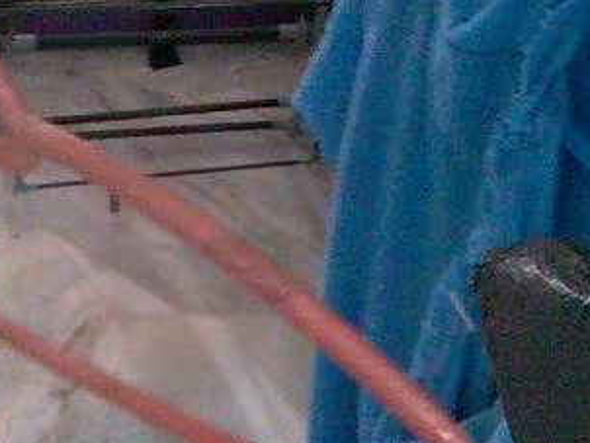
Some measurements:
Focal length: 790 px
For the log: distance between the surface at column 536, row 416 and the surface at column 231, row 356 in inches? Number only. Answer: 39.6
What depth would a depth sensor at the camera report for the surface at column 520, row 161 in inches? Number only. Answer: 12.6
The surface at column 57, row 416 — depth in inches? Number only. Answer: 38.1
Along the camera's depth axis, how much farther is the surface at column 231, row 356 than the surface at column 536, row 416 in inches? Number only. Answer: 38.8
camera distance: the surface at column 67, row 402 less than the surface at column 546, row 371? Answer yes or no. Answer: no
Determine the distance from the surface at column 57, row 416 to the surface at column 67, row 402. In inches, please. Number only. Answer: 0.9
Depth reading at the surface at column 551, row 426 in inches? Number only. Answer: 3.6
how far away is the surface at column 551, row 426 from the surface at column 520, row 161
In inches, please. Number only. Answer: 9.5
